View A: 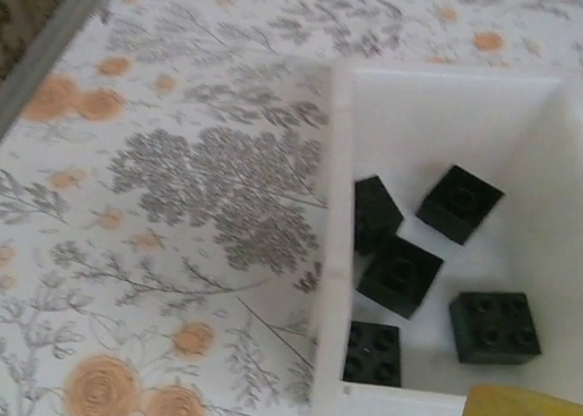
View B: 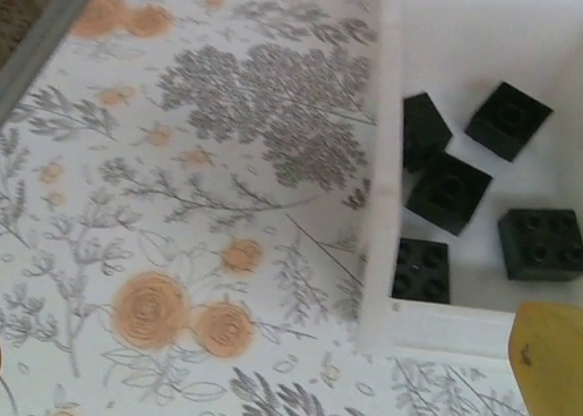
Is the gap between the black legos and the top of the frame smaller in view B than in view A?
yes
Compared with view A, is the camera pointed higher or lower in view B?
lower
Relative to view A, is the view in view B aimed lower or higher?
lower
